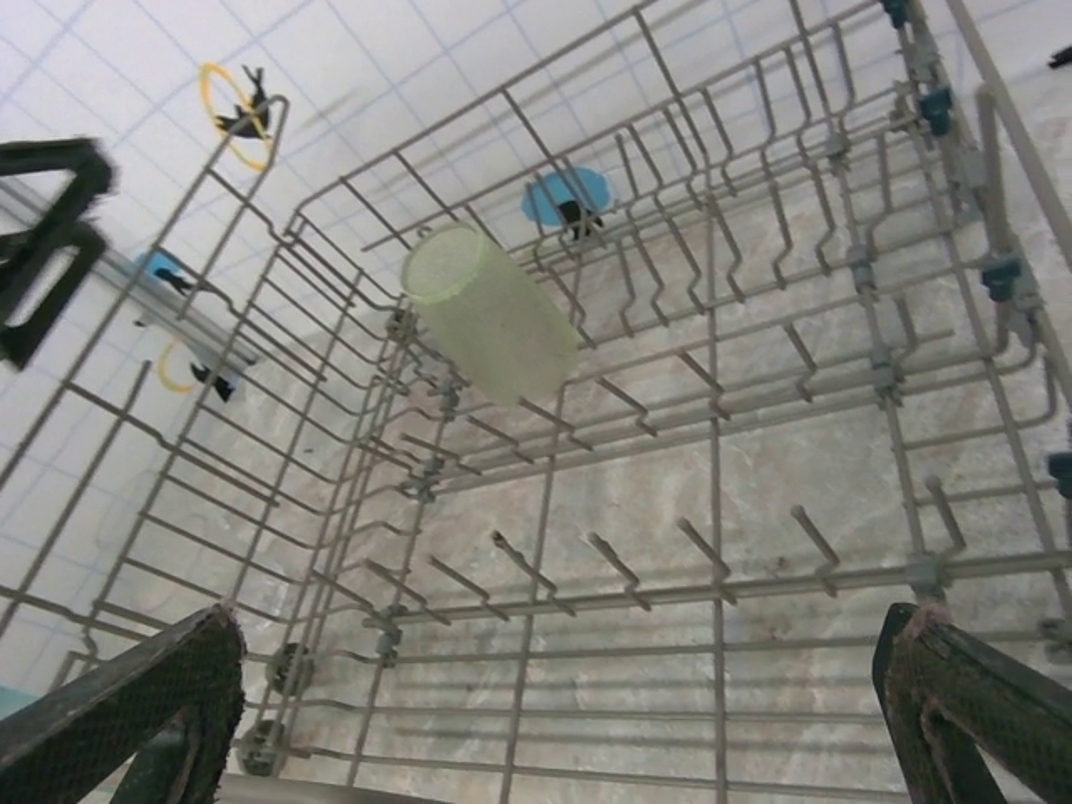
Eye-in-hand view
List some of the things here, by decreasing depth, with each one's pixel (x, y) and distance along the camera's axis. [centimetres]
gray metal dish rack: [811, 228]; 43.4 cm
pale green plastic cup: [499, 327]; 39.2 cm

